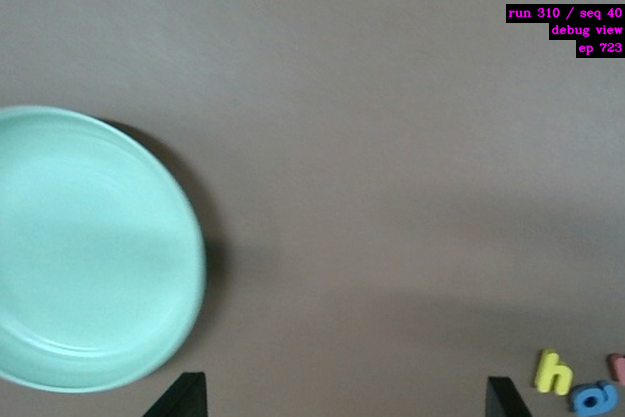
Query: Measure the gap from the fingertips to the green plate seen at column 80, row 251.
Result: 27.1 centimeters
